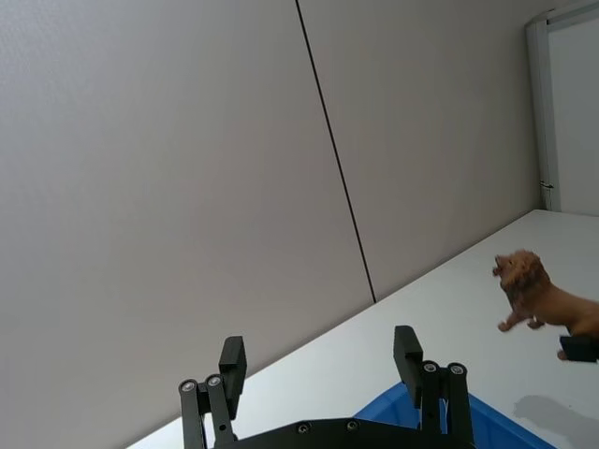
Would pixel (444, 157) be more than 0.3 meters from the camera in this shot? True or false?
True

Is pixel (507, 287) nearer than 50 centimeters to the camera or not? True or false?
True

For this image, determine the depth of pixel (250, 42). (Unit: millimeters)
460

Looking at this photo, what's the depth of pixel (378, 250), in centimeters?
59.9

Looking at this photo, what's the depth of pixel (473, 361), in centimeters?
43.1

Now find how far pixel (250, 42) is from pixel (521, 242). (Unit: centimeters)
55.7

